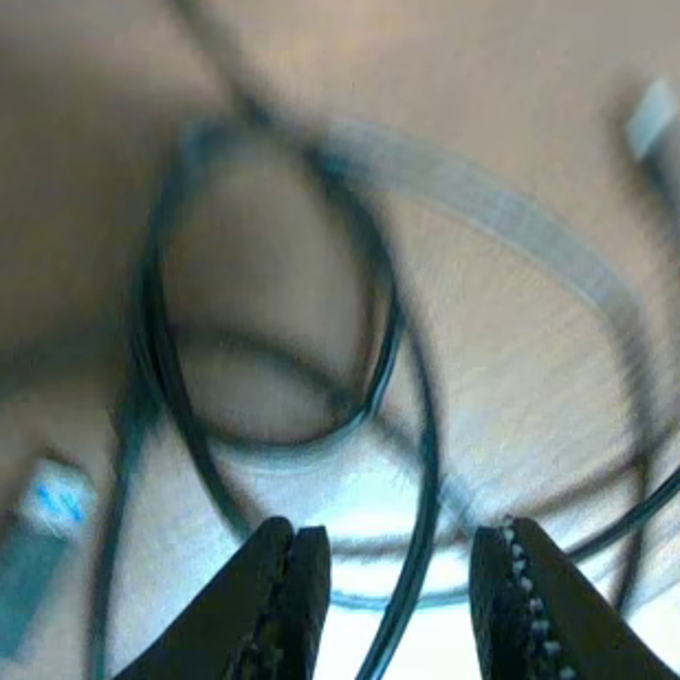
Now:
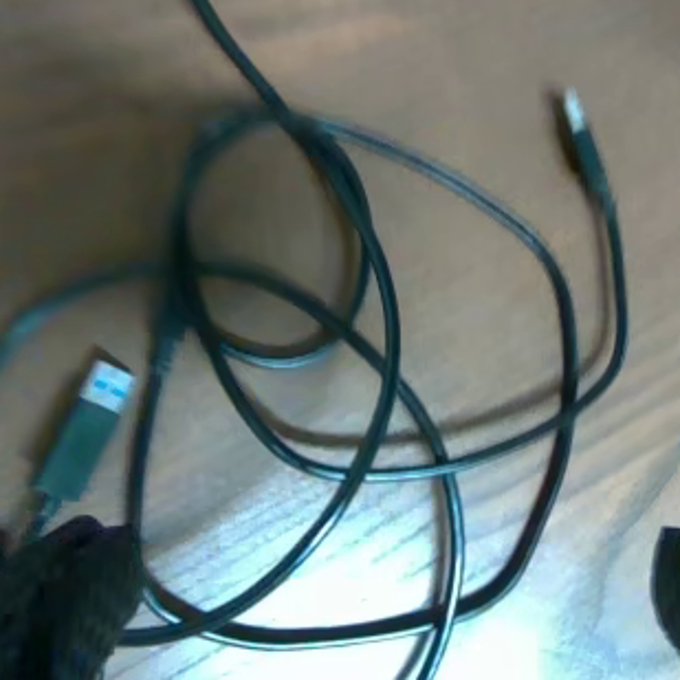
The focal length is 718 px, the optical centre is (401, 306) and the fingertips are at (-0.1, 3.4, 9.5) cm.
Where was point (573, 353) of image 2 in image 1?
[648, 421]
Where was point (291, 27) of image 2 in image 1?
[291, 14]
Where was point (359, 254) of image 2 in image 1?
[384, 309]
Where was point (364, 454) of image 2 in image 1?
[410, 572]
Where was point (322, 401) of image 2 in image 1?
[336, 500]
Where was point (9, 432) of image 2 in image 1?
out of view
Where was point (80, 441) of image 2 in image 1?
[18, 574]
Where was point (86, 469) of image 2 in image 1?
[27, 616]
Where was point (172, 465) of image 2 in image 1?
[145, 602]
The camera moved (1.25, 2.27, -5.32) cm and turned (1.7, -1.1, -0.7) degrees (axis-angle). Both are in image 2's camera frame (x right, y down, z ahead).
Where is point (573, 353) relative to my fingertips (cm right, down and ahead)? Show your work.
Match in image 1: (648, 421)
Lens distortion: small
Corrected for the turn = (648, 421) rotated by (-1.7, 1.1, 0.7) degrees = (663, 447)
Parallax in y = 447 - 353 = 94 px
Pixels from centre = 447 - 306 = 141 px
Depth = (focal length * move down - pixels from centre * move ahead) / parallax = (718 * 2.27 - 141 * (-5.32)) / 94 = (1629.86 - (-750.12)) / 94 = 2379.98 / 94 = 25.3 cm
Right of the camera = (x - centre x) * depth / focal length = (573 - 401) * 25.3 / 718 = 6.1 cm
Down from the camera = (y - centre y) * depth / focal length = (353 - 306) * 25.3 / 718 = 1.7 cm
From the fingertips = (right, down, depth) - fingertips = (6.1, 1.7, 25.3) - (-0.1, 3.4, 9.5) = (6.2, -1.7, 15.8) cm
Would the fingertips close on that exact spot? no
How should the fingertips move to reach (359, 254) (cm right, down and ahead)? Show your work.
Match in image 1: (384, 309)
Lens distortion: small
Corrected for the turn = (384, 309) rotated by (-1.7, 1.1, 0.7) degrees = (398, 330)
Parallax in y = 330 - 254 = 76 px
Pixels from centre = 330 - 306 = 24 px
Depth = (focal length * move down - pixels from centre * move ahead) / parallax = (718 * 2.27 - 24 * (-5.32)) / 76 = (1629.86 - (-127.68)) / 76 = 1757.54 / 76 = 23.1 cm
Right of the camera = (x - centre x) * depth / focal length = (359 - 401) * 23.1 / 718 = -1.4 cm
Down from the camera = (y - centre y) * depth / focal length = (254 - 306) * 23.1 / 718 = -1.7 cm
From the fingertips = (right, down, depth) - fingertips = (-1.4, -1.7, 23.1) - (-0.1, 3.4, 9.5) = (-1.3, -5.1, 13.6) cm
Would the fingertips close on that exact spot? no
